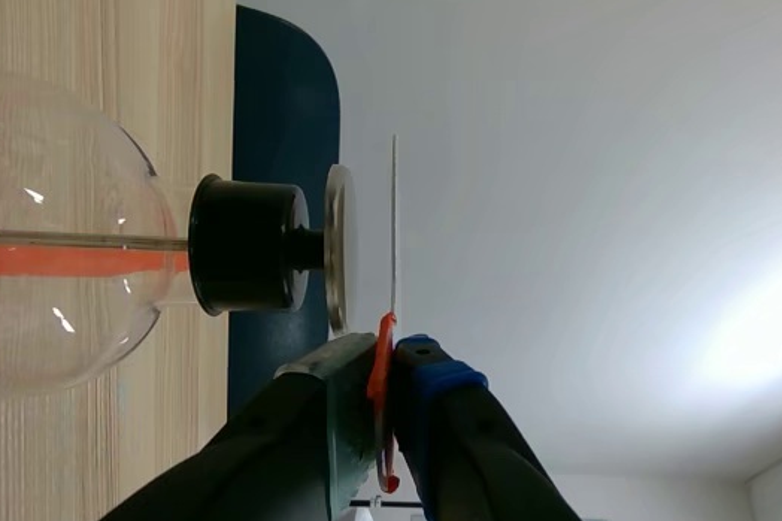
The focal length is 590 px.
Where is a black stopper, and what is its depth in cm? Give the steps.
Position in the image: (252, 245)
Edges: (255, 184), (255, 309)
Size in the image = 309 - 184 = 125 px
Physical size ≈ 3.3 cm
Distance from the camera = focal length × physical size / size in the image = 590 × 3.3 / 125 = 15.6 cm
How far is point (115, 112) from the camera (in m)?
0.32
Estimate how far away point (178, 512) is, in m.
0.07
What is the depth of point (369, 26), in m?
0.91
